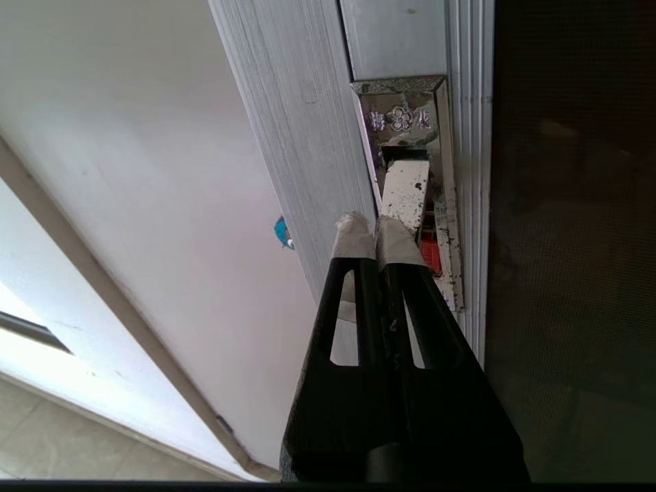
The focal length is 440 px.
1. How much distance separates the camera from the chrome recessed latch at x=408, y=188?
Close to 5.4 inches.
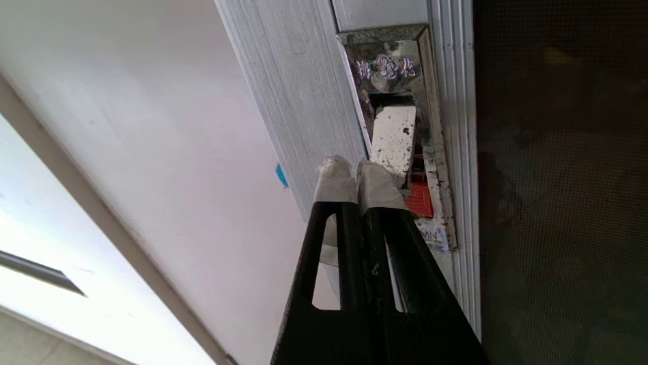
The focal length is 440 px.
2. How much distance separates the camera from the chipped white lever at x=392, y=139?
Close to 5.6 inches.
